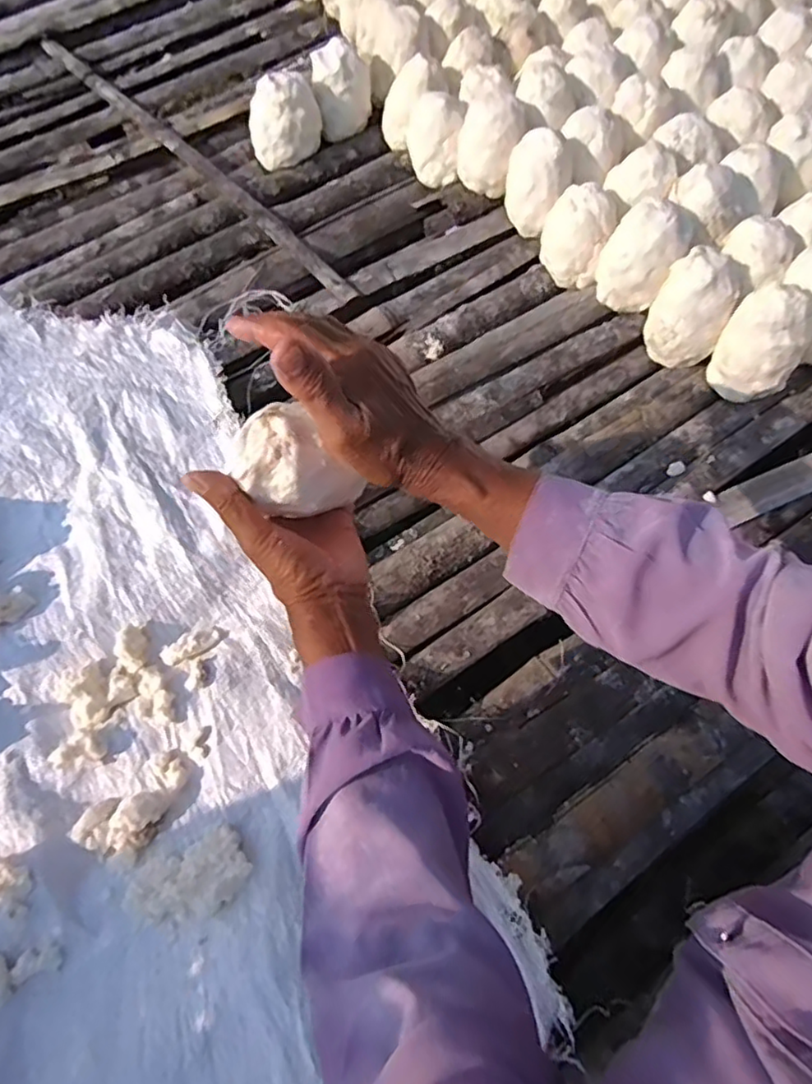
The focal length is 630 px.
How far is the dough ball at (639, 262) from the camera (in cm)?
68.6
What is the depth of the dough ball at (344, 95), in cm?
83.6
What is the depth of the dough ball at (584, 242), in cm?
72.3
